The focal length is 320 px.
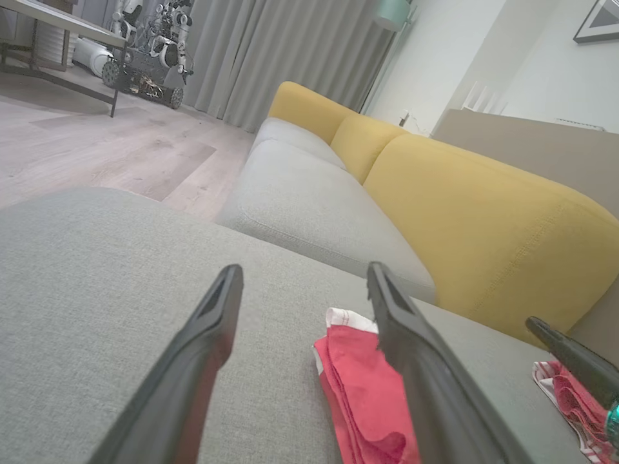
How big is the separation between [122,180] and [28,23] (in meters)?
1.777

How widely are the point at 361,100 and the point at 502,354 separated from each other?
357.5cm

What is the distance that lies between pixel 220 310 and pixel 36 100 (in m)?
2.240

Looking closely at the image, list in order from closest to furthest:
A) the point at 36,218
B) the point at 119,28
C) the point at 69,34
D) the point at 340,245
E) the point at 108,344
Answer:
the point at 108,344 → the point at 36,218 → the point at 340,245 → the point at 69,34 → the point at 119,28

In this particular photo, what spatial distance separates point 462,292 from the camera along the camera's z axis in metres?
0.774

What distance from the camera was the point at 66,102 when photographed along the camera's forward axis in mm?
1820

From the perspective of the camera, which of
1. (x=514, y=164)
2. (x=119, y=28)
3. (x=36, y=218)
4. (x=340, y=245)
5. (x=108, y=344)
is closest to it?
(x=108, y=344)

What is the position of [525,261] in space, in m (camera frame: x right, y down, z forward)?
(0.472, 0.064, 0.688)

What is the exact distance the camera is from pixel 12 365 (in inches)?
7.40

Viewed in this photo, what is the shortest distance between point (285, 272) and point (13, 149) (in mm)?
1328

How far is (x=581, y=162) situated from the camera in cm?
95.1

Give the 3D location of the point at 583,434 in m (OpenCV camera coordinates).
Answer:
(0.335, 0.247, 0.362)

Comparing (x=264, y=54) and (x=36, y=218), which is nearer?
(x=36, y=218)

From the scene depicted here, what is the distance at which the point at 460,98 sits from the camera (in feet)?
5.990

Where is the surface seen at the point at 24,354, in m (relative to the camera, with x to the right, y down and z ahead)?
(-0.192, 0.082, 0.196)

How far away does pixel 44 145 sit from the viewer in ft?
4.114

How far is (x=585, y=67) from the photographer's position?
4.491 ft

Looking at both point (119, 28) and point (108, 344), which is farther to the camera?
point (119, 28)

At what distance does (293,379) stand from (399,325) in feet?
0.728

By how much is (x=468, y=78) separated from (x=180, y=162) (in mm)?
1671

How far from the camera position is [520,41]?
172.0 centimetres

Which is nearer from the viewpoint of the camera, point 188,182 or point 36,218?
point 36,218

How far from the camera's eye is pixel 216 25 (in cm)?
322.3
